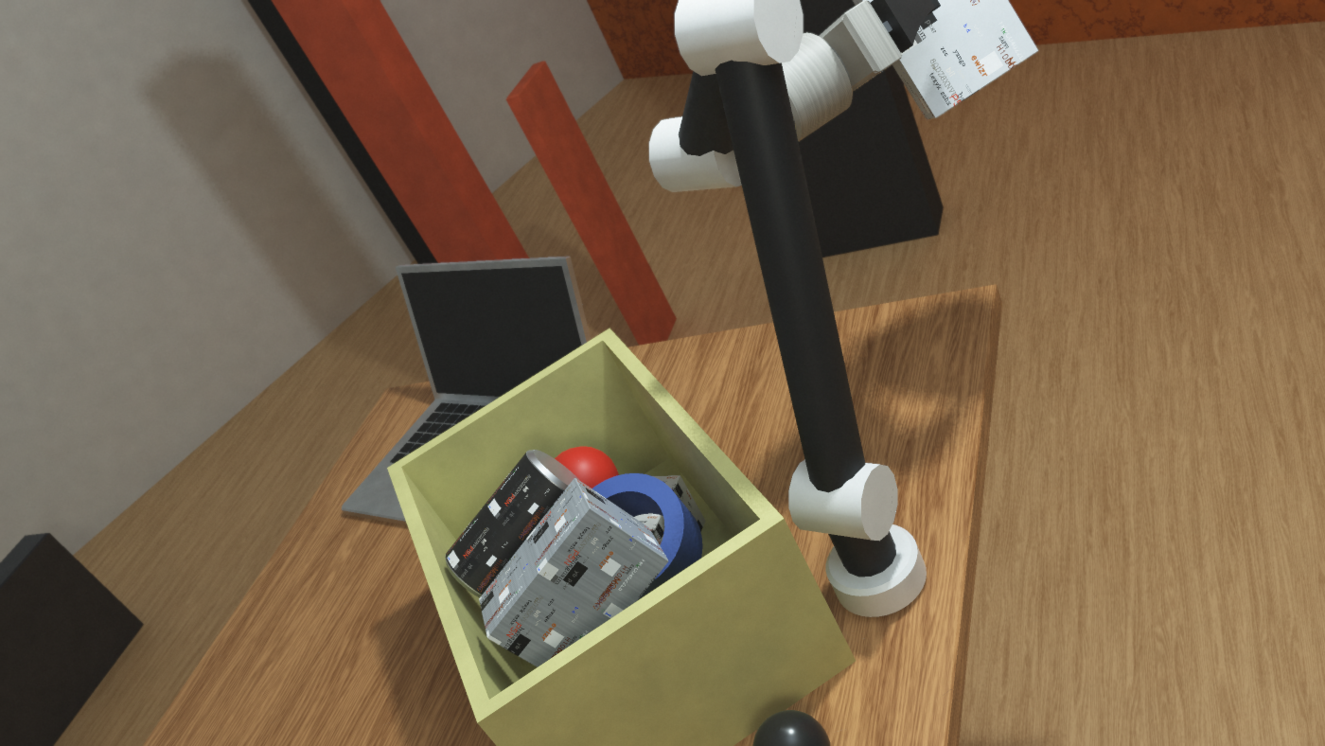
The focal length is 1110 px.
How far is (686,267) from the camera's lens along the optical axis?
3380 mm

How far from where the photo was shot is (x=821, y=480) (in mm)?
870

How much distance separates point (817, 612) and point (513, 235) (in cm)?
197.4

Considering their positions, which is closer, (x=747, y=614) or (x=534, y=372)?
(x=747, y=614)

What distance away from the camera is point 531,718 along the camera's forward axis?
794mm

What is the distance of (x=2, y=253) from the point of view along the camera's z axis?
10.963 feet

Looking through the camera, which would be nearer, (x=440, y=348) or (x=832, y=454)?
(x=832, y=454)

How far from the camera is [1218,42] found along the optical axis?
311.3 cm

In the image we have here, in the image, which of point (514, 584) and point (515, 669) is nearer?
point (514, 584)

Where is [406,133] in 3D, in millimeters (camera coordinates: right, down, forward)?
(-565, -529, 2455)

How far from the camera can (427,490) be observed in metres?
1.108

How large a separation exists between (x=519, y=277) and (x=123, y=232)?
9.079 feet

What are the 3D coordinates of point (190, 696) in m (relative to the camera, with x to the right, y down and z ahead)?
(-0.523, 0.358, 1.234)

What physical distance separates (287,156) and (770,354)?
309.8cm

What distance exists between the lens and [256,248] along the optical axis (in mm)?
3884

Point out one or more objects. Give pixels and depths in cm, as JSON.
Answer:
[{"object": "box", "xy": [570, 576], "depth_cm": 83.9}]

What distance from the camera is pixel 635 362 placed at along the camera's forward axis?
1.057 meters

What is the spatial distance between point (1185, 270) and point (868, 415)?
5.365ft
